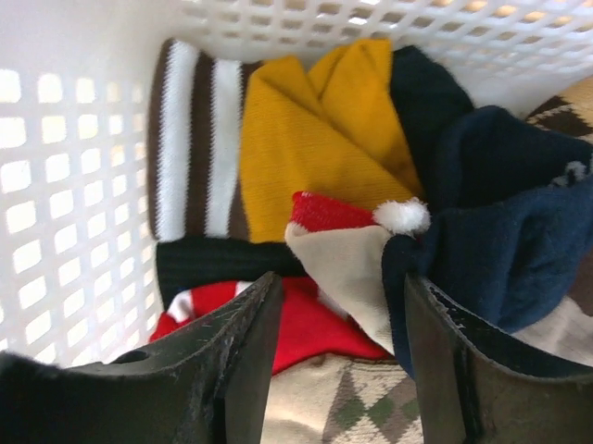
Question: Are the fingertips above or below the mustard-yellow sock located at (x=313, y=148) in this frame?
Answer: below

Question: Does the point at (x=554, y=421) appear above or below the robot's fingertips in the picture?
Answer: below

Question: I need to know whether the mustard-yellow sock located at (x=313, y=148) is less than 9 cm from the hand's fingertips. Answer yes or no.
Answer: yes

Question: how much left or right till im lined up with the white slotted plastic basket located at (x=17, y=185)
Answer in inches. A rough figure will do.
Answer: left by 3 in

